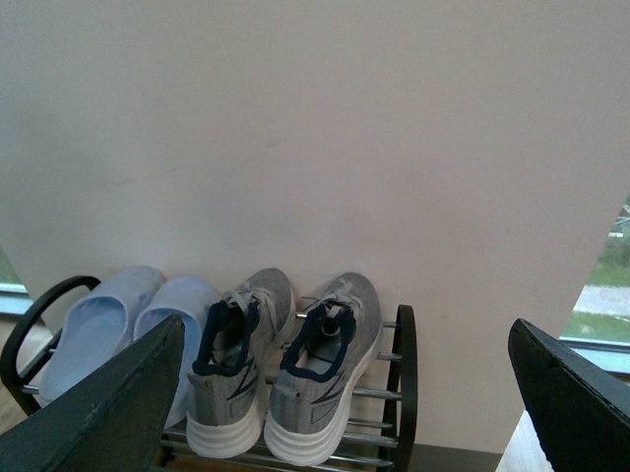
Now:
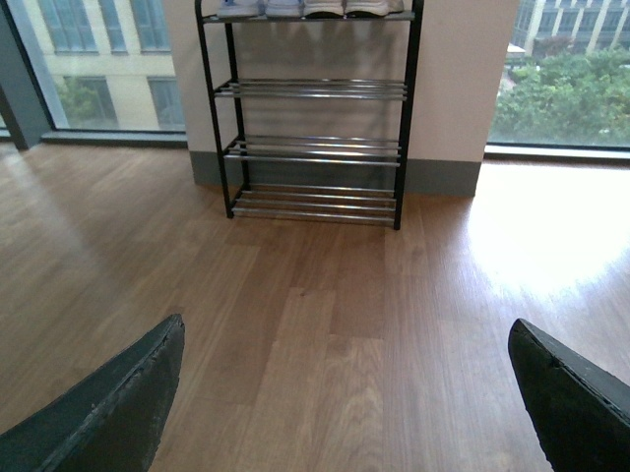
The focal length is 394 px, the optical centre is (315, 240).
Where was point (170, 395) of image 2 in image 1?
on the gripper
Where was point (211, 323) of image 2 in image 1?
hidden
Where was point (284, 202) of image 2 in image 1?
hidden
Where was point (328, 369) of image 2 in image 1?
hidden
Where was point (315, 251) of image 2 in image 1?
hidden
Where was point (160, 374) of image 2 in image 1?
on the gripper
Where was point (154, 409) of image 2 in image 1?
on the gripper
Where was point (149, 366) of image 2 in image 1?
on the gripper
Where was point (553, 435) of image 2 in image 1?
on the gripper
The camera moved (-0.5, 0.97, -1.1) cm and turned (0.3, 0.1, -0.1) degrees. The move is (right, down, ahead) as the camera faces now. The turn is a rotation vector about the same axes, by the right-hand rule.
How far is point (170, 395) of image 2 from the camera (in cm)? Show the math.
In image 1: it moves with the camera, so can't triangulate
Depth by eye ≈ 9.0 cm
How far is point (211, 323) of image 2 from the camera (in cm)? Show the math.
In image 1: hidden, so can't triangulate
Depth by eye ≈ 80.6 cm
